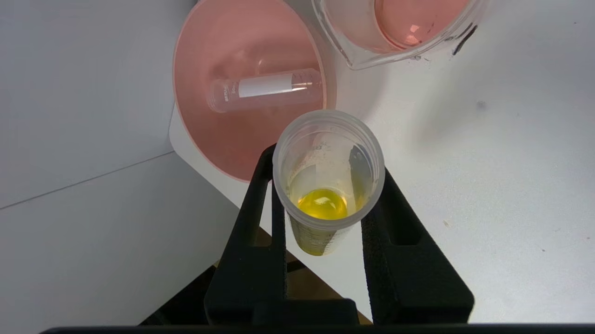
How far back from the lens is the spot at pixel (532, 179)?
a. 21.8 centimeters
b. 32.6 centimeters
a
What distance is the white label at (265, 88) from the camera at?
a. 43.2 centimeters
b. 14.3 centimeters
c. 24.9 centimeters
c
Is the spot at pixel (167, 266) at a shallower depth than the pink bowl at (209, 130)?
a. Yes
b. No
b
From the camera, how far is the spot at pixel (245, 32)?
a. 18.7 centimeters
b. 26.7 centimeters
b
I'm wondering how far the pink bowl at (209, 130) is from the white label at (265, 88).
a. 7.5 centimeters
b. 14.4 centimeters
a
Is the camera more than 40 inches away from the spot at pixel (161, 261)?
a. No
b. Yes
a
